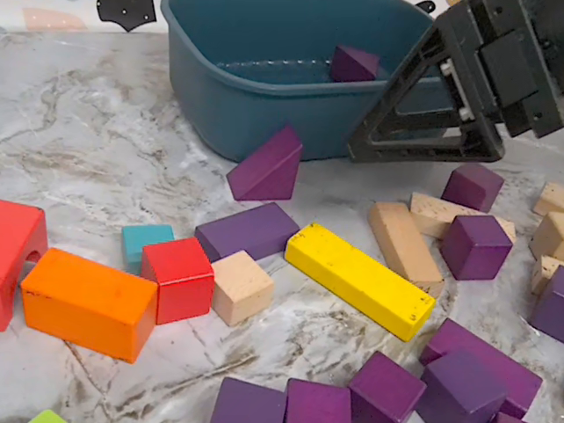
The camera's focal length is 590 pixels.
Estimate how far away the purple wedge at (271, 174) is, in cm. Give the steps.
Actual span ≈ 5.0 cm
Edges: (240, 200), (302, 150)
Span in the image = √((302 − 240)² + (200 − 150)²) = 80 px
Depth = focal length × actual span ÷ span in the image = 590 × 5.0 ÷ 80 = 36.9 cm
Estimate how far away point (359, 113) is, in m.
0.393
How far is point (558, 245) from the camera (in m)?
0.393
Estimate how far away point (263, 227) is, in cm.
35.6
